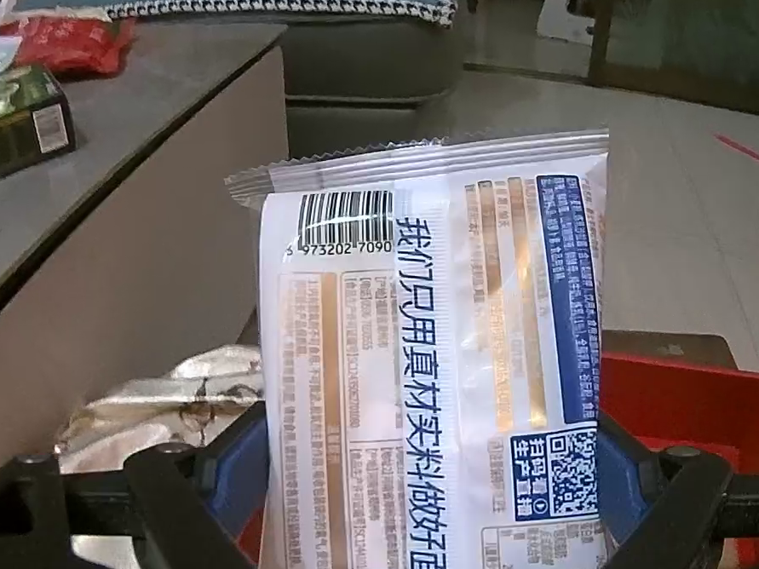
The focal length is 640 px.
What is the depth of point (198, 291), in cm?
57.0
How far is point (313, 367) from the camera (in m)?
0.140
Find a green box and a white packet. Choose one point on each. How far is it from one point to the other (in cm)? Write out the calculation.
Green box: pixel (2, 123), depth ≈ 36.2 cm
White packet: pixel (433, 281), depth ≈ 14.6 cm
Difference across the image ≈ 31.4 cm
Depth difference = 36.2 − 14.6 = 21.6 cm
Total distance = √(difference across the image² + depth difference²) = √(31.4² + 21.6²) = 38.1 cm
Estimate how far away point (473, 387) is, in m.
0.138
